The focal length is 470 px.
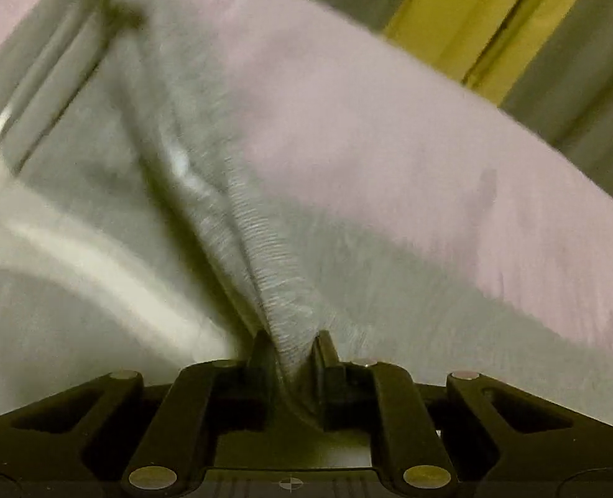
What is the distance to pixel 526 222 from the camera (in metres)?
0.38

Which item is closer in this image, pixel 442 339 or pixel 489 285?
pixel 442 339

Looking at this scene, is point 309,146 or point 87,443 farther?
point 309,146

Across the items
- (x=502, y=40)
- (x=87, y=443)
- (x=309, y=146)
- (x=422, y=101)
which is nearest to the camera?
(x=87, y=443)

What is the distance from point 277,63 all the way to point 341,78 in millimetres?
56

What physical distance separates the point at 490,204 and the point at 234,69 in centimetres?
23.1

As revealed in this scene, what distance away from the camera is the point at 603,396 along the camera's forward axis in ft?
0.95

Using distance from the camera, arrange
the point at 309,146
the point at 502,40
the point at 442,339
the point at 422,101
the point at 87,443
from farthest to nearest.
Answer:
1. the point at 502,40
2. the point at 422,101
3. the point at 309,146
4. the point at 442,339
5. the point at 87,443

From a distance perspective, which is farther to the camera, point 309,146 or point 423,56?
point 423,56

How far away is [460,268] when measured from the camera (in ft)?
1.02

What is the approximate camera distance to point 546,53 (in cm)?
99.5

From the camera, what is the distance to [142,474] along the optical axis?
6.2 centimetres

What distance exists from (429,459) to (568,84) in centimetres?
126.1

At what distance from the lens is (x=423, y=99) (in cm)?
40.5

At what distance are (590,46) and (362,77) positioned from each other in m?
0.93

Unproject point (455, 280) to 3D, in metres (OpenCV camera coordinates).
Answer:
(0.099, 0.021, 0.299)

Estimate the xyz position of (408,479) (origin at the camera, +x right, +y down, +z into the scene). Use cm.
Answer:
(1.5, 3.4, 6.2)

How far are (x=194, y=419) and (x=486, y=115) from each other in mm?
454

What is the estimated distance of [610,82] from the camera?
0.97 m

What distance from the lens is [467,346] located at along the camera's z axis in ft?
0.86

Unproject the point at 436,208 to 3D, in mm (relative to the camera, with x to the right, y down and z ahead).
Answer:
(95, -29, 333)

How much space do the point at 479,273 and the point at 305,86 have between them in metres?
0.19

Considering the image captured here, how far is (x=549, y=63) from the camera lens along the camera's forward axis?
1011 millimetres
